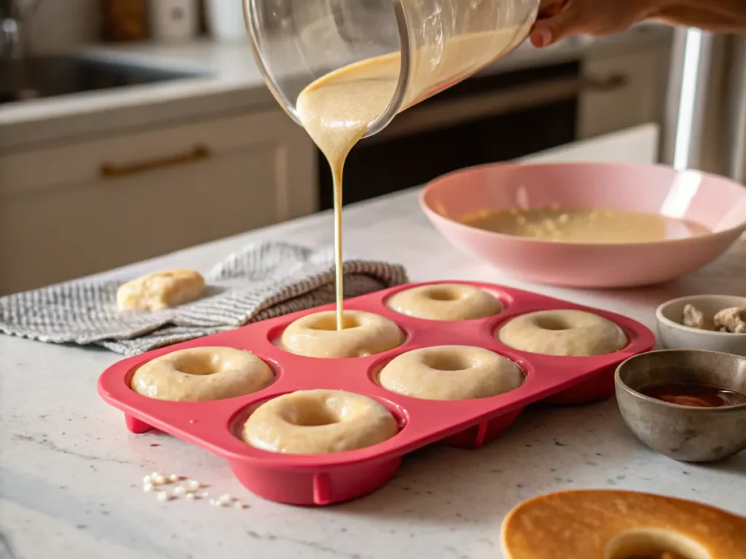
(1) Does a 32 mm opening suffice to grasp the raw donut batter in mold at (318, 423) across its width?
[1] No [2] Yes
Solution: [1]
(2) Please tell me how long the pink silicone donut mold at (363, 378) is.
[1] 125 mm [2] 275 mm
Solution: [2]
(3) Given the brass cabinet handle at (154, 163) and the pink silicone donut mold at (363, 378), return the one farther from the camera.
[1] the brass cabinet handle [2] the pink silicone donut mold
Solution: [1]
(4) How far does the brass cabinet handle at (154, 163) extend at its longest?
[1] 118 mm [2] 499 mm [3] 242 mm
Solution: [1]
